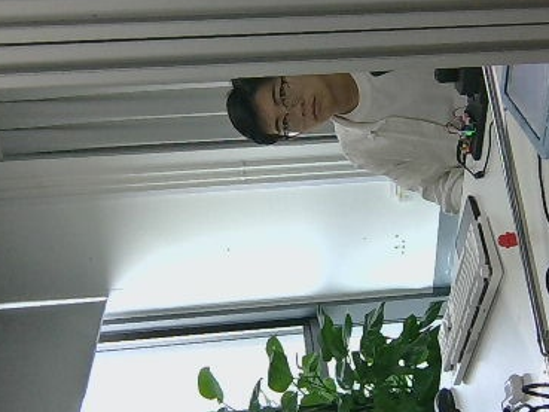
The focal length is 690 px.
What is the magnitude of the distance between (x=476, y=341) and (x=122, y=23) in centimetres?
107.0

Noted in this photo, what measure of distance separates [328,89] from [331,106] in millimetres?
39

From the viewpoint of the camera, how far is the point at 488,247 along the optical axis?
1197 millimetres

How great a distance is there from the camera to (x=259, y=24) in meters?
0.474

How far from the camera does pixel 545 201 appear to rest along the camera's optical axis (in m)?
0.962

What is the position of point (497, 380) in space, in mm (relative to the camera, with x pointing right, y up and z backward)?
(408, -320, -1232)

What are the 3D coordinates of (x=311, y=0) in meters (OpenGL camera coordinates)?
(0.025, 0.139, -0.472)

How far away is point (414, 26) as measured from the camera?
1.574 feet

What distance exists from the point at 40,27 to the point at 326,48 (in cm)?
18.9

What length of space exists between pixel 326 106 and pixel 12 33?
1153mm

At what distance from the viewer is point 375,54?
1.612 ft

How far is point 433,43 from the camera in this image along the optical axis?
489 millimetres

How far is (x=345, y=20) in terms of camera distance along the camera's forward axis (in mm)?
476

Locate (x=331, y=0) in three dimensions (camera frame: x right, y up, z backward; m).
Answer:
(0.039, 0.140, -0.472)

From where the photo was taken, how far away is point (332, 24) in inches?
18.80

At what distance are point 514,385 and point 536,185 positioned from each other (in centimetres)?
35.4

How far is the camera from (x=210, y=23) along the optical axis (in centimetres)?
47.2
